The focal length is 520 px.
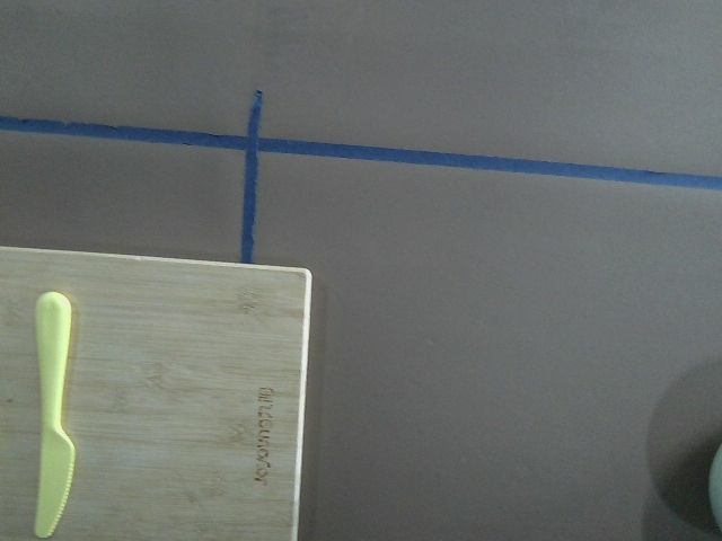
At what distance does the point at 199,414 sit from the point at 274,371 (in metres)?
0.061

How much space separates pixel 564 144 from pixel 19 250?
1.314 feet

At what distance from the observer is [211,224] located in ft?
1.262

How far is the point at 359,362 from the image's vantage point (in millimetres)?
392

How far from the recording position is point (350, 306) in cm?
39.1

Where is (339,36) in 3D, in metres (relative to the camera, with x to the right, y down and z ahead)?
(-0.017, -0.174, 0.385)

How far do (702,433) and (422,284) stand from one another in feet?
0.815

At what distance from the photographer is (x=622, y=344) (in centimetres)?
40.1

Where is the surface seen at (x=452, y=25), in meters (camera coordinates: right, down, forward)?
(0.068, -0.184, 0.388)

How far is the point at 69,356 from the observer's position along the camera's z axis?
367 millimetres

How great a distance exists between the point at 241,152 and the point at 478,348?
0.750 ft

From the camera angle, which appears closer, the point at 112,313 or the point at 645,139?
the point at 112,313

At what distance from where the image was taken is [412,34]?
38.7 centimetres

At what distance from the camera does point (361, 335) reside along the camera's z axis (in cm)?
39.2

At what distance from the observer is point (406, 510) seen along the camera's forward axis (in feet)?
1.304

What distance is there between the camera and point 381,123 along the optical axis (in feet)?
1.273

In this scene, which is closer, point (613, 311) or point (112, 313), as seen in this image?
point (112, 313)

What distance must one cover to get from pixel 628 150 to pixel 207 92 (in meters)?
0.317

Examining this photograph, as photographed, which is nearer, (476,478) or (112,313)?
(112,313)

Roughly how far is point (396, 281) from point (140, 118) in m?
0.221

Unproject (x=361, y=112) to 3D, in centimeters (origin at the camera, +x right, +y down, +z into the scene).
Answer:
(0.0, -11.9, 38.7)
